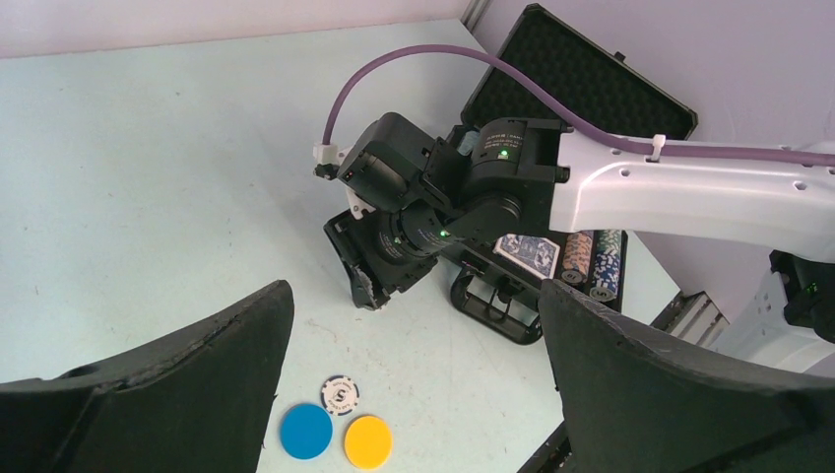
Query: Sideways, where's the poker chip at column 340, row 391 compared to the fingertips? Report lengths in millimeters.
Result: left 82
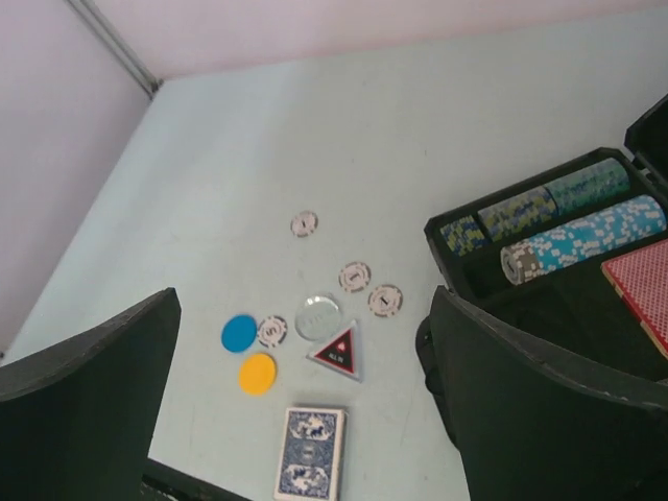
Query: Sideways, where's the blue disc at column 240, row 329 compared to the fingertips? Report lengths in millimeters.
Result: left 84
